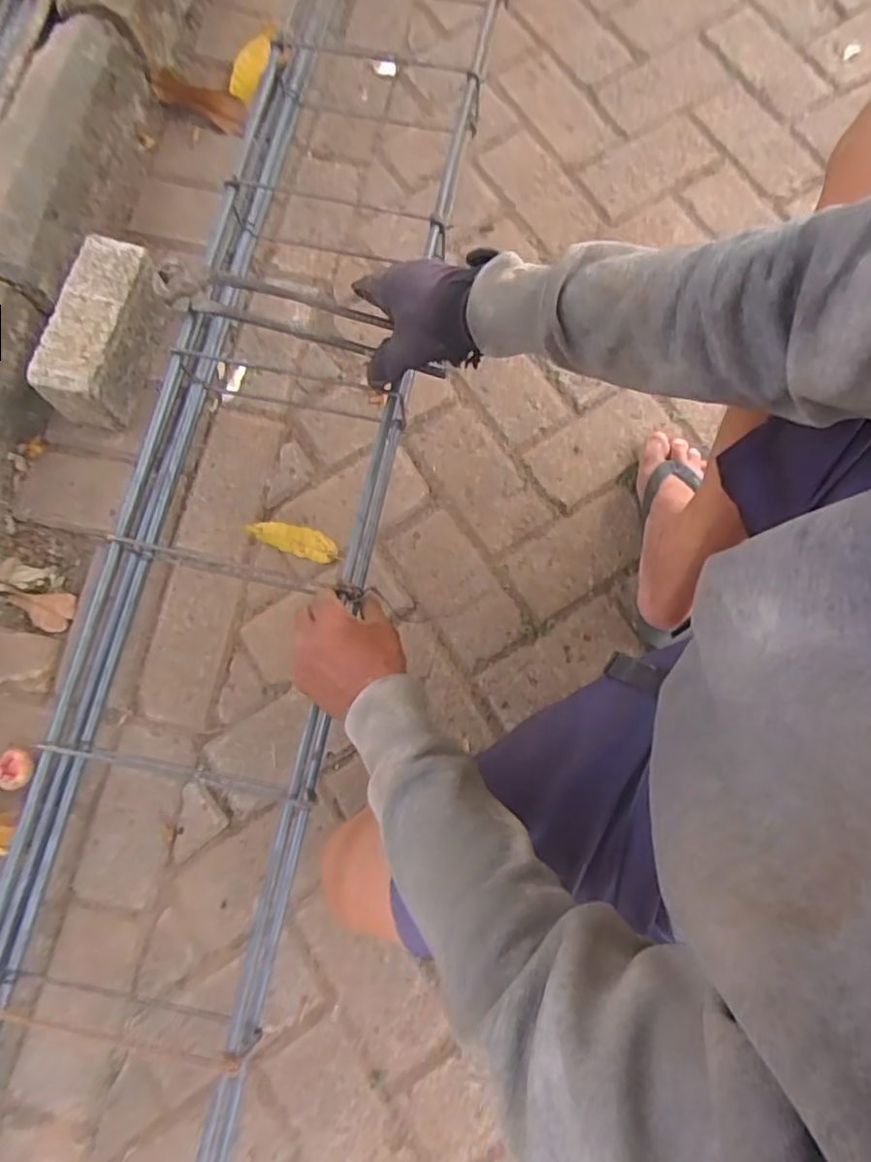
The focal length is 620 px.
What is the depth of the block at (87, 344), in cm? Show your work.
Edges: (140, 246), (67, 421)
True size ≈ 23.4 cm
Size in the image = √((140 − 67)² + (421 − 246)²) = 190 px
Distance from the camera = focal length × true size / size in the image = 620 × 23.4 / 190 = 76.4 cm
